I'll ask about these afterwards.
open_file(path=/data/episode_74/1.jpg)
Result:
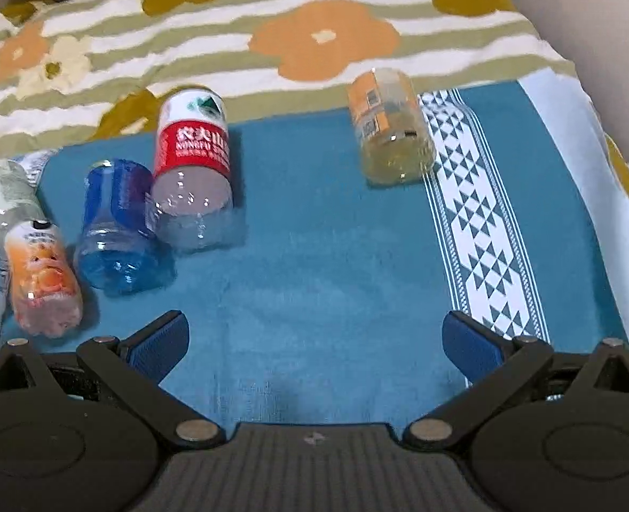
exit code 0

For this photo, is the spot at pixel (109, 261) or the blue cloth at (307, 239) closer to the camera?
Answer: It looks like the spot at pixel (109, 261) is nearer.
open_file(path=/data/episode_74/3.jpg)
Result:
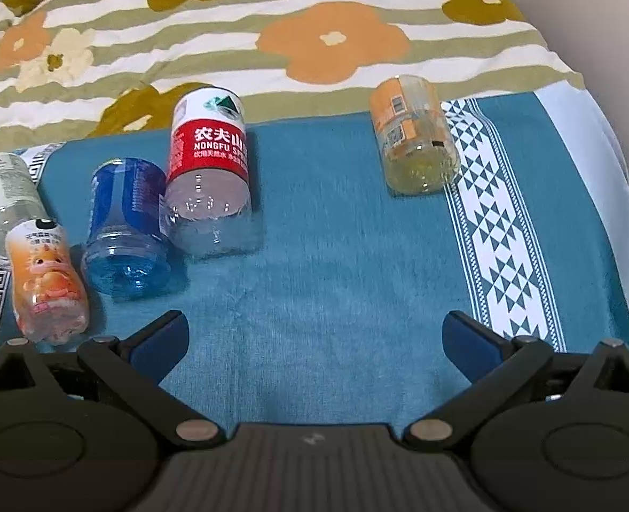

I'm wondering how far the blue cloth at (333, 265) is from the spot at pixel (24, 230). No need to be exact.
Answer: About 24cm apart.
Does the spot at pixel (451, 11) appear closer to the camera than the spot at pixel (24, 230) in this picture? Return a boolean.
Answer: False
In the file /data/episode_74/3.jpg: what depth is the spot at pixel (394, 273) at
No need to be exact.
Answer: It's roughly 28cm from the lens.
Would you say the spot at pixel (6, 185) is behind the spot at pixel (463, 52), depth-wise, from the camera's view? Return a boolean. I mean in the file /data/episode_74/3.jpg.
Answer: False
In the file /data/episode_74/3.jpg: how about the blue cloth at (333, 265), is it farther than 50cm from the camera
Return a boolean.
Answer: False
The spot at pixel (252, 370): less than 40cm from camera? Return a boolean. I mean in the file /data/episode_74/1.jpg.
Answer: True
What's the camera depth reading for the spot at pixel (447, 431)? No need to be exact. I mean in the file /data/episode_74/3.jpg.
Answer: Close to 6cm.
